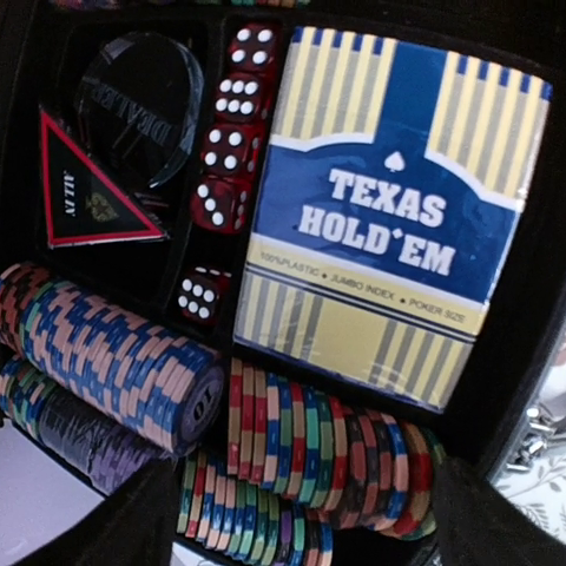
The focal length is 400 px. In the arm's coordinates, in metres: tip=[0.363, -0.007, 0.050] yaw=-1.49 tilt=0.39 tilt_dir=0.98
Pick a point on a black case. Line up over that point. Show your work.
Black case: pixel (2, 53)
Going straight down, the gripper lands at: (313, 466)
Error right in the picture ≈ -0.126 m
Error up in the picture ≈ 0.135 m
Picture right, in the arm's axes = (cos(yaw), sin(yaw)) = (cos(-1.49), sin(-1.49)) = (0.081, -0.997)
Picture up, in the arm's axes = (-sin(yaw), cos(yaw)) = (0.997, 0.081)
Move = error right · picture right + error up · picture up = -0.126 · (0.081, -0.997) + 0.135 · (0.997, 0.081) = (0.124, 0.137) m
Goal = tip + move = (0.363, -0.007) + (0.124, 0.137) = (0.487, 0.130) m
Length of the move = √(0.124² + 0.137²) = 0.185 m
Lined up to begin with (within 0.02 m)? 0.185 ≥ 0.02, so no
